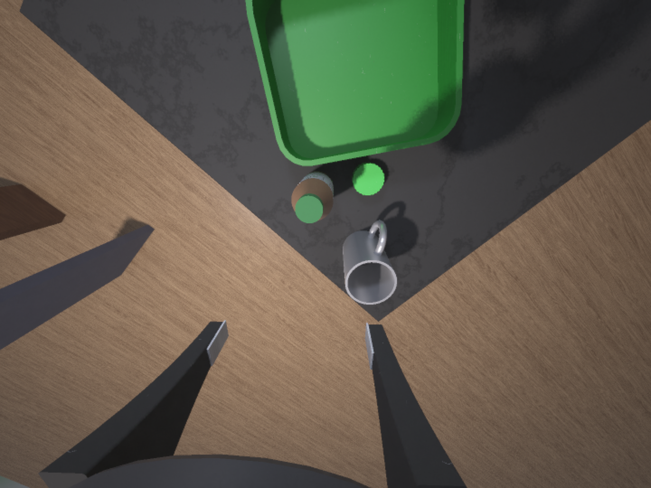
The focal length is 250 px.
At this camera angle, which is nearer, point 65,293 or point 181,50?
point 181,50

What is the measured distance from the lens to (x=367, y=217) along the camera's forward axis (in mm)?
406

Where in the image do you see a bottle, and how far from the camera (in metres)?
[310, 201], 0.259 metres

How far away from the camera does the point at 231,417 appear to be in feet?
6.540

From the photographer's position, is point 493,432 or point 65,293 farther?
point 493,432

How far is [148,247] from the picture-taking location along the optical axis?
4.696ft

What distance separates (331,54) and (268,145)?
0.145 metres

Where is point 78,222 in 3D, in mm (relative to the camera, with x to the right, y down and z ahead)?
(-1397, -120, 1388)

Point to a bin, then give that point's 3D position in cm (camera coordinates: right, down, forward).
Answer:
(358, 73), at (4.4, -22.8, 32.9)

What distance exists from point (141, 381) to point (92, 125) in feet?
5.840

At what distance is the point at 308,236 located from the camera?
42.3 cm

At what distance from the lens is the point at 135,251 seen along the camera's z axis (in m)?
1.396

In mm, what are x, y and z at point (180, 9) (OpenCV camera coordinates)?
(-184, -298, 312)

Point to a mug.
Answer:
[371, 275]

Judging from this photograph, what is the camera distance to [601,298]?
1460 mm

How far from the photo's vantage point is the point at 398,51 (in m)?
0.318

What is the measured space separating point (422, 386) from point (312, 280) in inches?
46.13

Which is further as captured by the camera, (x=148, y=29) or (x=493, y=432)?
(x=493, y=432)

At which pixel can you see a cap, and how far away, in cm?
[368, 178], 36.2 cm

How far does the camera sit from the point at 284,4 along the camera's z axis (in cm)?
30.4

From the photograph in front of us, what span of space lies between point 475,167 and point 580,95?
15.2 cm
